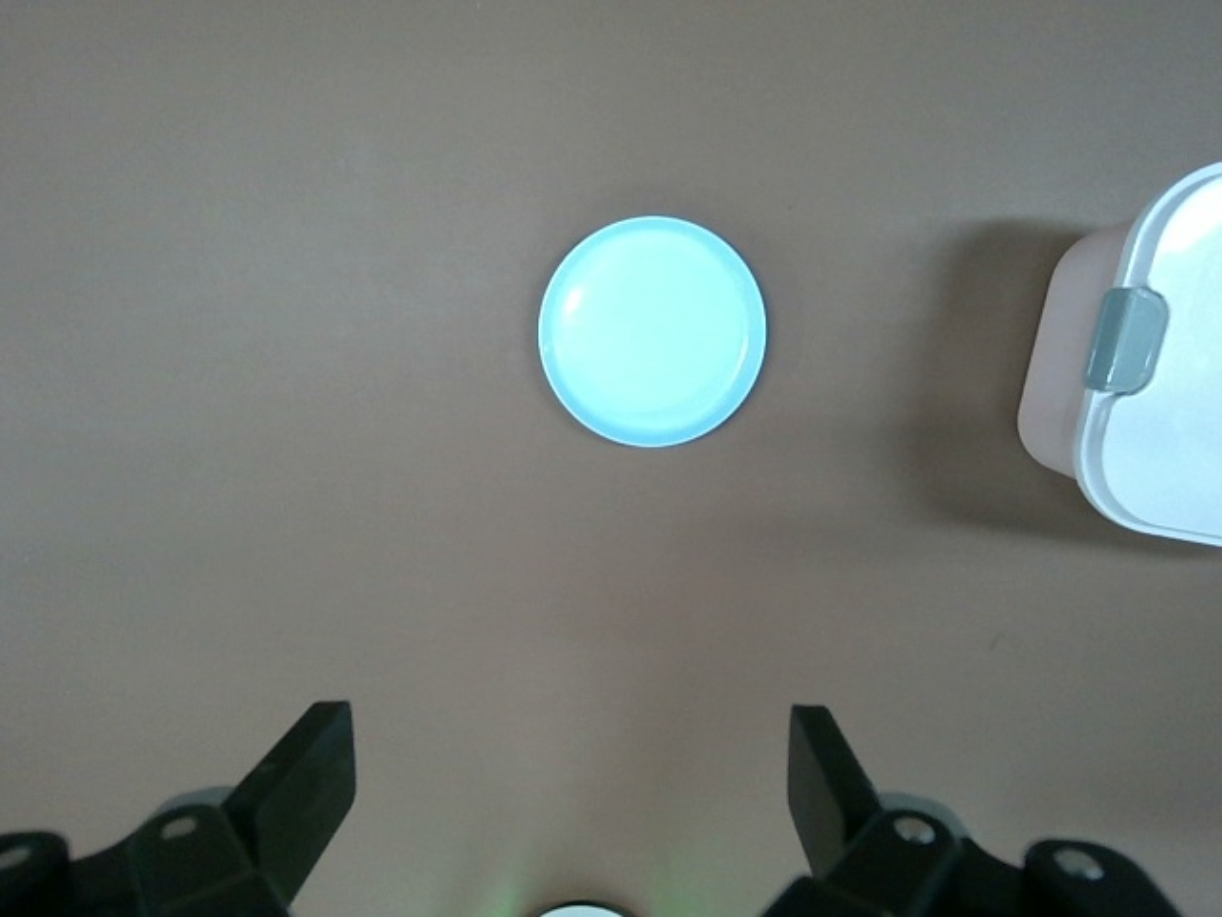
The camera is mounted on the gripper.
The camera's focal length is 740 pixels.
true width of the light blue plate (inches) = 7.3
